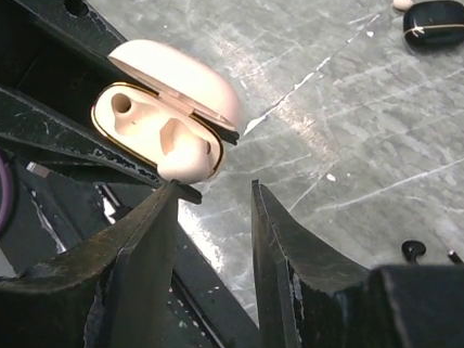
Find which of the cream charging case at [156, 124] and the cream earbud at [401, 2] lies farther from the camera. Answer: cream earbud
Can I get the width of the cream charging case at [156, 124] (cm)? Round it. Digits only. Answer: 5
